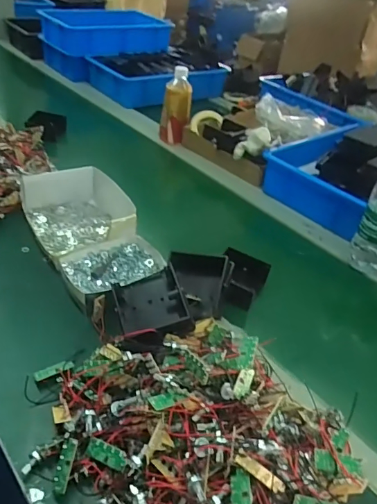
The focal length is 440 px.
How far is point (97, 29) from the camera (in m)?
1.52
